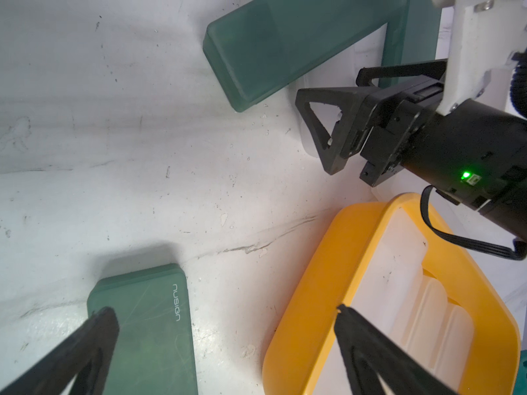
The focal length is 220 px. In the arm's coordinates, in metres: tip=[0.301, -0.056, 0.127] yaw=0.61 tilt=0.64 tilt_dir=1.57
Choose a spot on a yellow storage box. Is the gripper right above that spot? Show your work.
Yellow storage box: pixel (312, 273)
Spot straight below the gripper: (182, 260)
Error right in the picture ~ 0.129 m
Error up in the picture ~ -0.019 m
Picture right, in the arm's axes = (cos(yaw), sin(yaw)) = (cos(0.61), sin(0.61)) = (0.820, 0.573)
Picture up, in the arm's axes = (-sin(yaw), cos(yaw)) = (-0.573, 0.820)
Move = error right * picture right + error up * picture up = 0.129 * (0.820, 0.573) + (-0.019) * (-0.573, 0.820) = (0.117, 0.058) m
Target = tip + move = (0.301, -0.056) + (0.117, 0.058) = (0.418, 0.002) m
Distance to move = sqrt(0.117**2 + 0.058**2) = 0.131 m
Lined up (within 0.02 m)? 0.131 >= 0.02, so no
